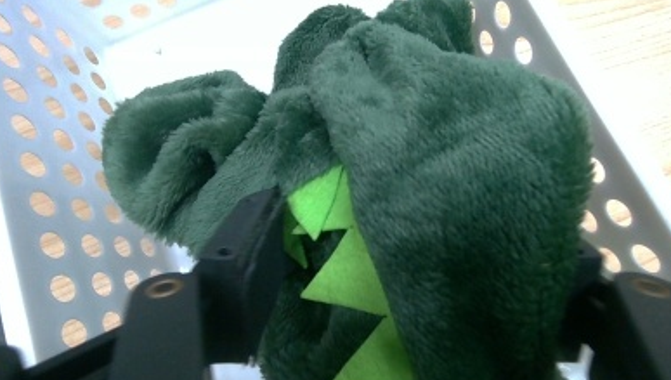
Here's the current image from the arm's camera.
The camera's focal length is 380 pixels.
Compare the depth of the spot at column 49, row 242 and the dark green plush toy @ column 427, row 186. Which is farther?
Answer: the spot at column 49, row 242
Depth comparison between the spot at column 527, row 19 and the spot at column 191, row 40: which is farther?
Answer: the spot at column 191, row 40
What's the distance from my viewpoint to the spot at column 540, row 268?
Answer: ~63 mm
